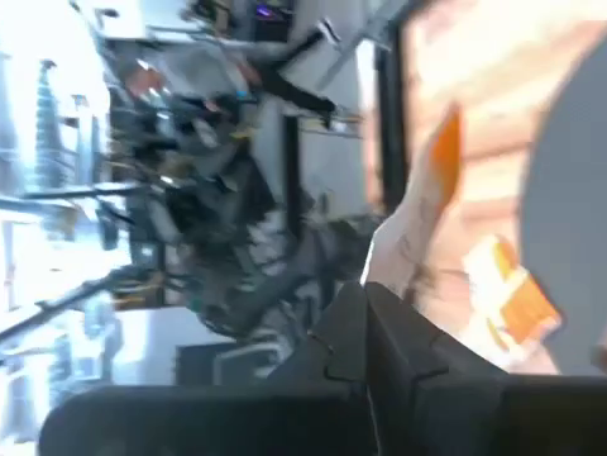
[INFO] spatial distance pixel (22, 29) to pixel (505, 91) (meters): 5.2
[INFO] depth of pixel (257, 354) (meters): 3.9
[INFO] camera proximity pixel (505, 91) vs pixel (22, 29): pixel (505, 91)
[INFO] farther of pixel (70, 328) and pixel (396, 119): pixel (70, 328)
[INFO] depth reading for pixel (25, 34) (meters): 4.3
